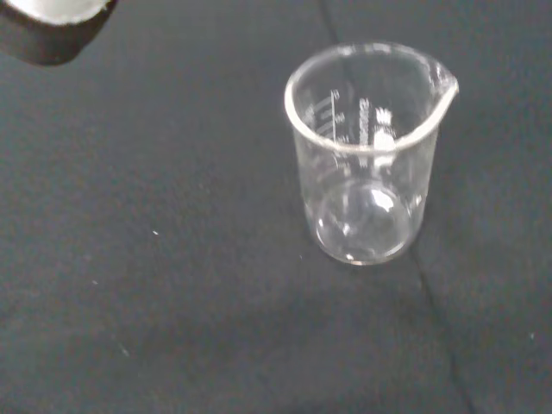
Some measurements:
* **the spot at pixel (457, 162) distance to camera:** 31.8cm.
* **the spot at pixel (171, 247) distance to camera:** 30.4cm.
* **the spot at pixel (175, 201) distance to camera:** 32.4cm.
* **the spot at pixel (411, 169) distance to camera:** 22.7cm.
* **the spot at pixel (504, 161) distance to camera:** 31.5cm.
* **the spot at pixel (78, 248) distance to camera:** 31.1cm.
